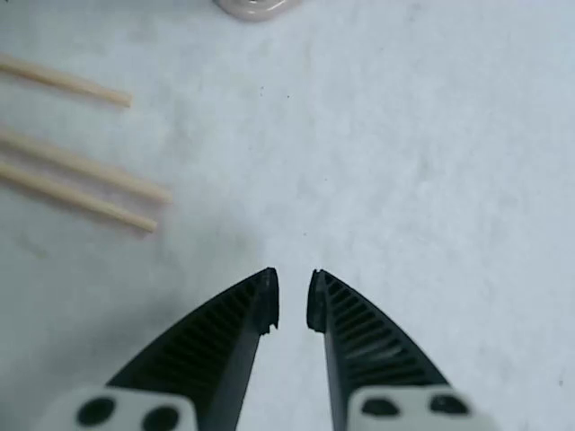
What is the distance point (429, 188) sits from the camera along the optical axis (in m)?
0.18

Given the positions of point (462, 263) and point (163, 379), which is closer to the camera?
point (163, 379)

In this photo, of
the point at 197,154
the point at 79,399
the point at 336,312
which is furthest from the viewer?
the point at 197,154

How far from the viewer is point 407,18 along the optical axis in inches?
7.54

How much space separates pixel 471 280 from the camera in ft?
0.57

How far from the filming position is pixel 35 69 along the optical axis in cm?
13.3

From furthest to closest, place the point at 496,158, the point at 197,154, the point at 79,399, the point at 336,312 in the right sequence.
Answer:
the point at 496,158 > the point at 197,154 > the point at 336,312 > the point at 79,399

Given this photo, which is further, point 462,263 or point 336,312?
point 462,263

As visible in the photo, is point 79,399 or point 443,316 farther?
point 443,316

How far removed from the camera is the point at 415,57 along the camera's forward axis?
0.619 feet

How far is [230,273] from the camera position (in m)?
0.14

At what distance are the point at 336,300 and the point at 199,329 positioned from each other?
0.125 ft

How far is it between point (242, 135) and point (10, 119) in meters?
0.07

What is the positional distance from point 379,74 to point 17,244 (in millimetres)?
151

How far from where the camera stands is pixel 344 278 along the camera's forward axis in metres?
0.16

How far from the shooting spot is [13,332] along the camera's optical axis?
11.8 centimetres

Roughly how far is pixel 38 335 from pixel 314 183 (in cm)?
10.4

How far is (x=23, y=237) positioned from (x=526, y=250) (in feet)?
0.66

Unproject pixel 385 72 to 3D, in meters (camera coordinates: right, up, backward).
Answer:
(0.039, 0.064, -0.181)

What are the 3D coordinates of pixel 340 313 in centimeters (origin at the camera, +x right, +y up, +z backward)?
(1.1, -2.6, -10.7)

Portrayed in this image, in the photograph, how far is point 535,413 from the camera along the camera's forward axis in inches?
6.81

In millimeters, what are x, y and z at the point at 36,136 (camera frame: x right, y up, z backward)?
(-83, 26, -130)

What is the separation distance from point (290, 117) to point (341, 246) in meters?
0.06
